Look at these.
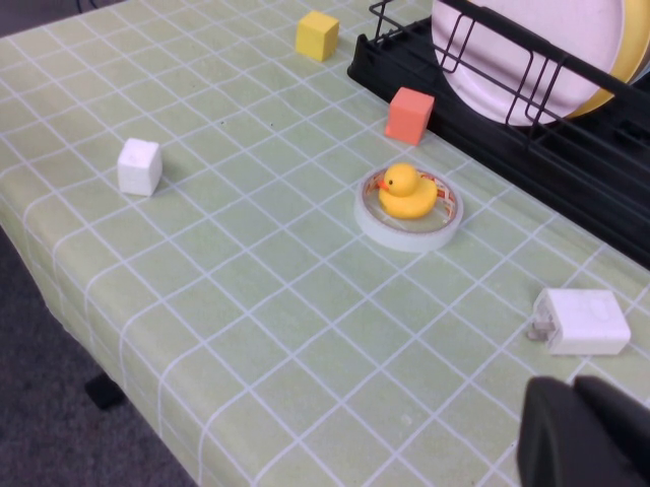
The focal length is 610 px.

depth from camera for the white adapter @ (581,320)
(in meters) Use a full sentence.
The range from the camera to the white adapter @ (581,320) is 0.443 m.
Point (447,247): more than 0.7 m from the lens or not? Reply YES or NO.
NO
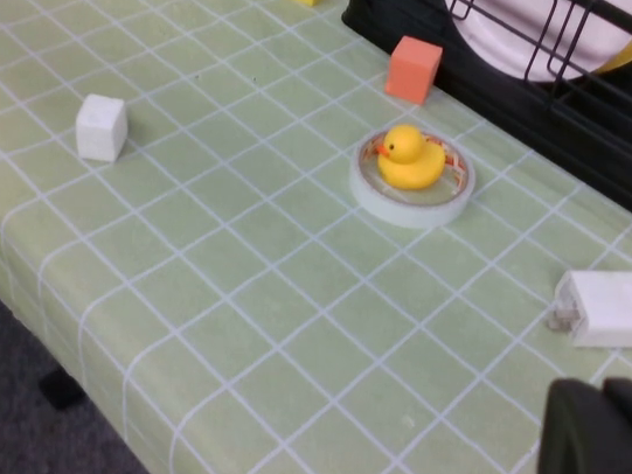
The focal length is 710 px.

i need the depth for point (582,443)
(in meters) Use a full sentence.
The distance from the camera to point (582,443) is 0.095 m.
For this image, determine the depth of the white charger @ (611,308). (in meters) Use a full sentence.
In camera coordinates, the white charger @ (611,308) has a depth of 0.442 m.
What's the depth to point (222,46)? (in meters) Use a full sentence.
The photo places point (222,46) at a depth of 0.605 m.
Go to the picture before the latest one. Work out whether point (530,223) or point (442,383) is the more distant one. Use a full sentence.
In terms of distance to the camera, between point (530,223) and point (442,383) the larger belongs to point (530,223).
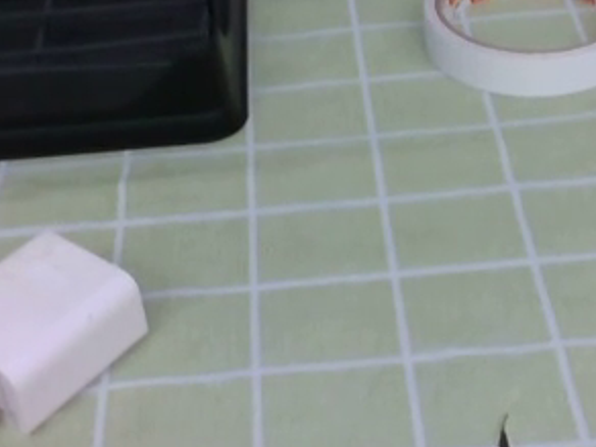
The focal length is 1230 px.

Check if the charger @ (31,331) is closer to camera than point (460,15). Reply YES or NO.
YES
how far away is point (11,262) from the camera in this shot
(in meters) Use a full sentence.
From the viewpoint of this photo, point (11,262) is 0.402 m away.
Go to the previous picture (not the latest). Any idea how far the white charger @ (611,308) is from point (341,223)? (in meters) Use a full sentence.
From the white charger @ (611,308) to point (341,223) it is 0.181 m.
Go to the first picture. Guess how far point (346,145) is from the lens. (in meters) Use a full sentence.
The camera depth at point (346,145) is 0.574 m.
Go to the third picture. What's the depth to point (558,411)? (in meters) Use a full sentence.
Relative to the camera, point (558,411) sits at a depth of 0.377 m.
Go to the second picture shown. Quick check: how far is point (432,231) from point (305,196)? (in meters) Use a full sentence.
The straight-line distance between point (432,231) and point (305,196) is 0.093 m.
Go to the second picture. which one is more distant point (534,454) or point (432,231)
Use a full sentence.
From the camera's viewpoint, the farther of point (534,454) and point (432,231) is point (432,231).
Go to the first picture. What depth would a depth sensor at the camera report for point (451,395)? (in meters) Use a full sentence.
Seen from the camera, point (451,395) lies at a depth of 0.422 m.
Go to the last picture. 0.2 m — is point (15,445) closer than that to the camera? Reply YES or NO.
NO
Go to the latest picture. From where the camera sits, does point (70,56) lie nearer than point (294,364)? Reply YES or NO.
NO
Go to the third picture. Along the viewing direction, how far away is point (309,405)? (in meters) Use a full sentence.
The distance between the lens and point (309,405) is 0.384 m.
